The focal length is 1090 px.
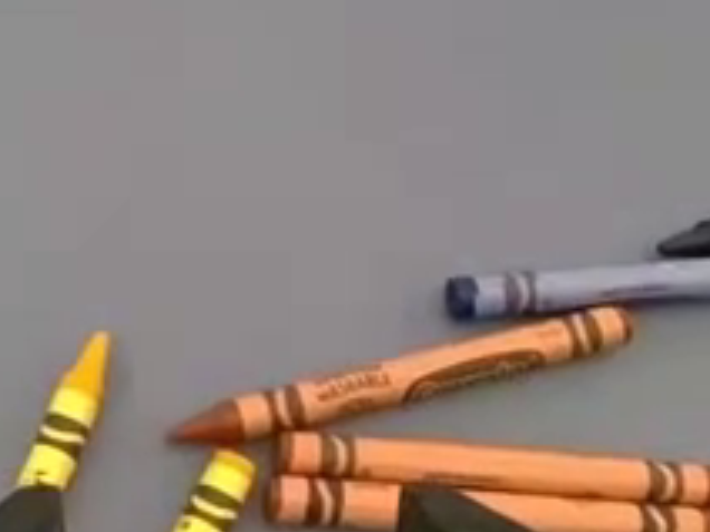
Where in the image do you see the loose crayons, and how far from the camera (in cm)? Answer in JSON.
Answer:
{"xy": [493, 466], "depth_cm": 20.4}

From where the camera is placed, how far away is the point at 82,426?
7.43 inches

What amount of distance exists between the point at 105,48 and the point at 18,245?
51mm

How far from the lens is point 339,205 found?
22.8 cm

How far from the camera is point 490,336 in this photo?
219mm

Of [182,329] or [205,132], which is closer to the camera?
[182,329]

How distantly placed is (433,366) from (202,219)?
54mm

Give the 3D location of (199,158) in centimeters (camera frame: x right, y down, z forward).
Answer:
(-3.3, -2.2, 22.5)

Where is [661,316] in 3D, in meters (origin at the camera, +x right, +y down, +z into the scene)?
(0.059, 0.011, 0.234)

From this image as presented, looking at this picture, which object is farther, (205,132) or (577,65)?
(577,65)

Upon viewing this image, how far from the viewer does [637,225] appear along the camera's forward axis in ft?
0.79

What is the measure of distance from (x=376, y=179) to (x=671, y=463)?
0.260 feet

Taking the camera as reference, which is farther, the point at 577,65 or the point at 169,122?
the point at 577,65

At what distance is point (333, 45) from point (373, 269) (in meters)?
0.05

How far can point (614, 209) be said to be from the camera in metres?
0.24

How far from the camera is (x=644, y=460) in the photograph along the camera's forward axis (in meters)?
0.22

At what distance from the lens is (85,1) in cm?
23.7

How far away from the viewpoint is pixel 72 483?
0.19m
